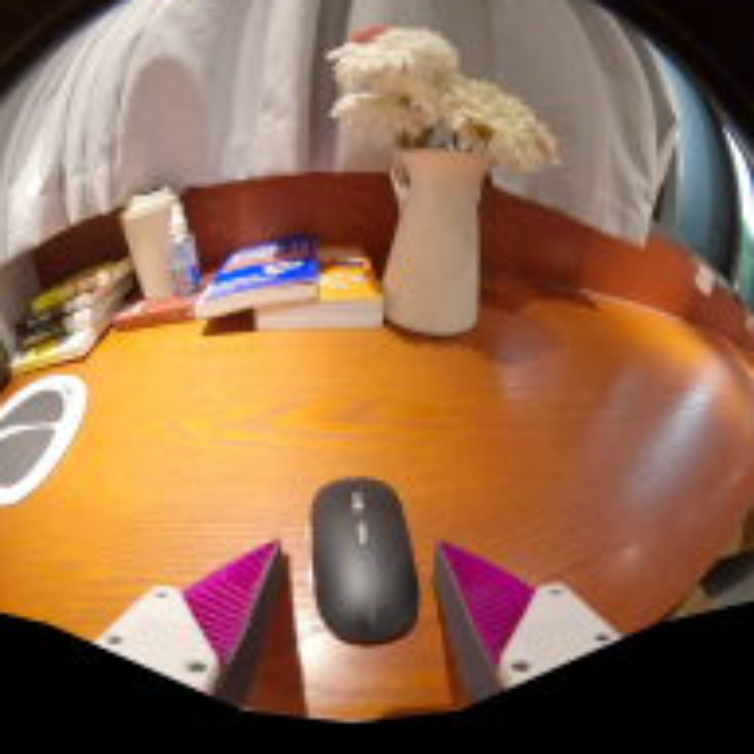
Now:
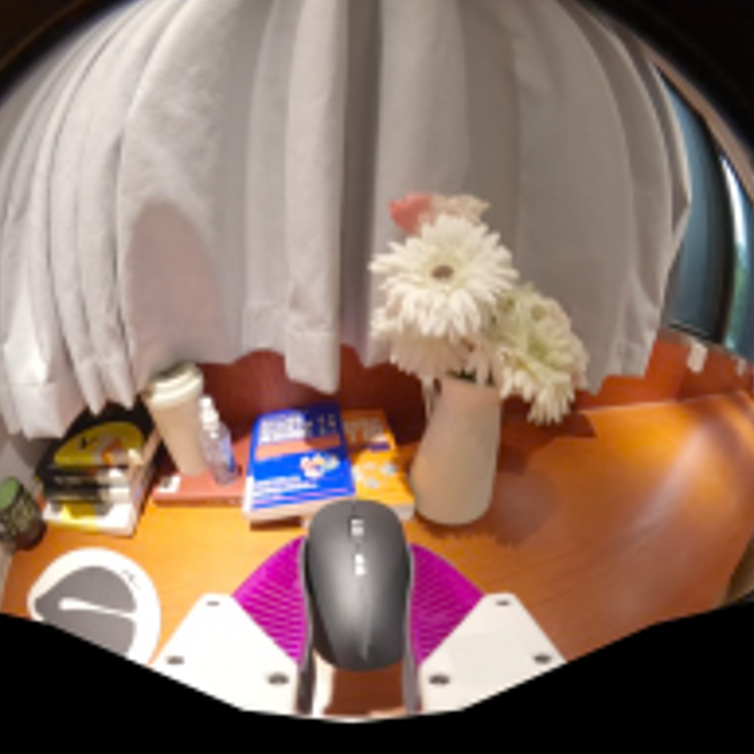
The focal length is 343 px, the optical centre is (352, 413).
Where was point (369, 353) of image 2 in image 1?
[338, 159]
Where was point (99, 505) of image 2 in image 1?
[62, 337]
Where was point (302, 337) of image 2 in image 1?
[270, 131]
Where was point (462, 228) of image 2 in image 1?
[406, 34]
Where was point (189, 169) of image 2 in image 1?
[191, 39]
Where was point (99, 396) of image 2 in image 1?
[80, 211]
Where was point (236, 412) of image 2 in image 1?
[212, 248]
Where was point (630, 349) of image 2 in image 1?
[626, 213]
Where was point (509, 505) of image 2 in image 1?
[500, 333]
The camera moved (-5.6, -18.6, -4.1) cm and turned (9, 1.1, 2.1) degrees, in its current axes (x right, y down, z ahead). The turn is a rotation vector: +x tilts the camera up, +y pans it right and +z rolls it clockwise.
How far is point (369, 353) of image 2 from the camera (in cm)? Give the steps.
Match in image 1: (338, 159)
Lens distortion: too large to triangulate
Depth ≈ 43.0 cm
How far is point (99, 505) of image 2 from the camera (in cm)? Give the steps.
Match in image 1: (62, 337)
Lens distortion: too large to triangulate
Depth ≈ 40.7 cm
